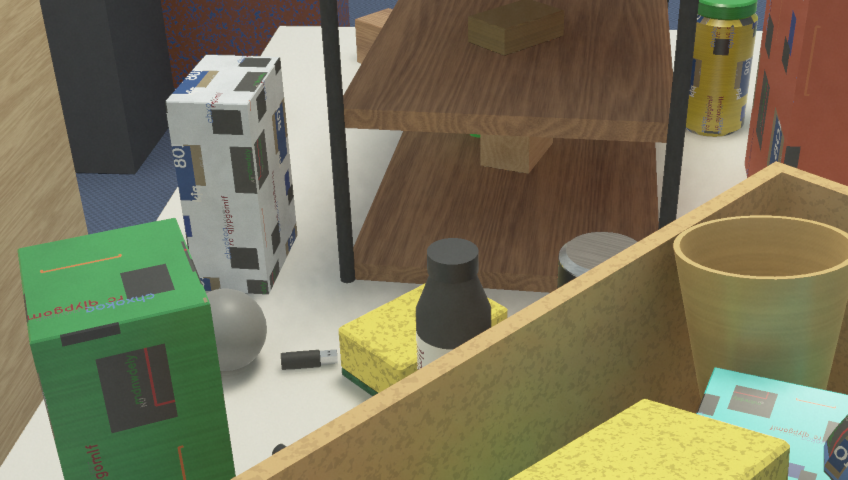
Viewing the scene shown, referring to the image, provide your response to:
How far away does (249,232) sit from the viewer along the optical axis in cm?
81.5

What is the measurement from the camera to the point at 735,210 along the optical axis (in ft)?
1.989

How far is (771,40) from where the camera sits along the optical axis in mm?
894

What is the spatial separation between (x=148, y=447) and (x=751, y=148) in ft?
2.196

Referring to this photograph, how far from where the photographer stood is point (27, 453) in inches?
27.20

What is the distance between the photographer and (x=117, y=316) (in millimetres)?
441

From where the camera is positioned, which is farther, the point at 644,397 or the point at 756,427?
the point at 644,397

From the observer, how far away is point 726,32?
1006mm

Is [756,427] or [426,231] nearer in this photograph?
[756,427]

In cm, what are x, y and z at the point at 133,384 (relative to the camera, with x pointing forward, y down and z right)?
(45.3, 6.0, -12.1)

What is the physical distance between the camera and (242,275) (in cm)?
83.6

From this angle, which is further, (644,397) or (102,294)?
(644,397)

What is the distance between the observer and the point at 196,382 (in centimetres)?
46.5

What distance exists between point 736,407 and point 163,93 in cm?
242.1

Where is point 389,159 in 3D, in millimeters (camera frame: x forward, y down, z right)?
(1041, -77, -33)

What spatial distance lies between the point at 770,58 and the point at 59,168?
0.975 m

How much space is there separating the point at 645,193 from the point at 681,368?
32.9cm
